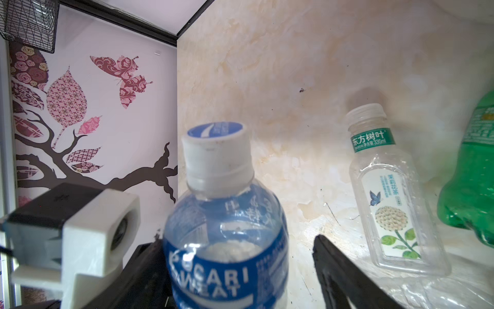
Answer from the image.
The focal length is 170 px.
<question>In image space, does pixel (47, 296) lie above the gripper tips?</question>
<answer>no</answer>
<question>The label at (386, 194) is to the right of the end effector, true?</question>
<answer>yes</answer>
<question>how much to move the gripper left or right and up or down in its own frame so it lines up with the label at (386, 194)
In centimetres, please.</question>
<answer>right by 14.9 cm, down by 3.0 cm</answer>
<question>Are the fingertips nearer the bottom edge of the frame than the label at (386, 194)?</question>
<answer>yes</answer>
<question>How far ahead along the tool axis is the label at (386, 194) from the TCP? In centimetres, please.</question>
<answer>7.1 cm</answer>
